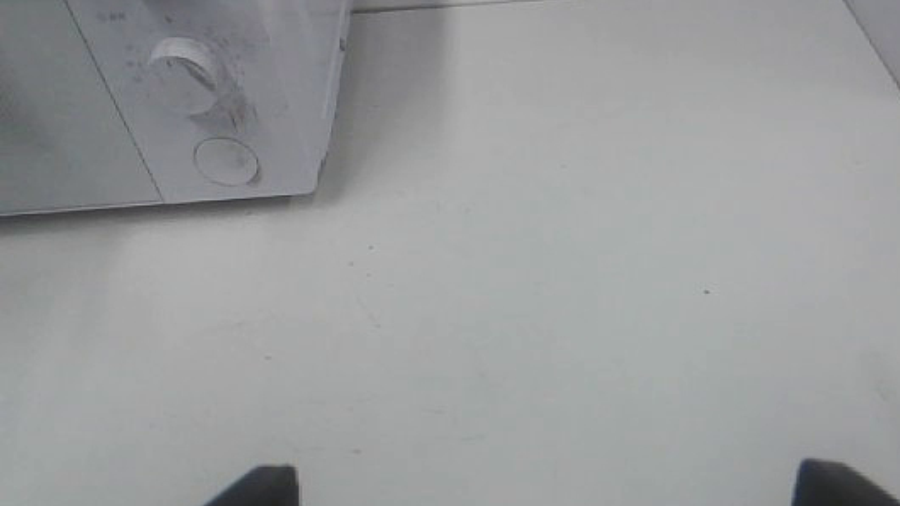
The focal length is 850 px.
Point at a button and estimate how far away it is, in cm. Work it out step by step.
Pixel: (228, 162)
Endpoints: (196, 162), (257, 162)
Apparent size = 257 - 196 = 61 px
Physical size ≈ 3.5 cm
Distance from the camera = focal length * physical size / apparent size = 850 * 3.5 / 61 = 48.8 cm
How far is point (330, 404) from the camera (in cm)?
44.3
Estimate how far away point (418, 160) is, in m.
0.574
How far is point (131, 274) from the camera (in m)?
0.511
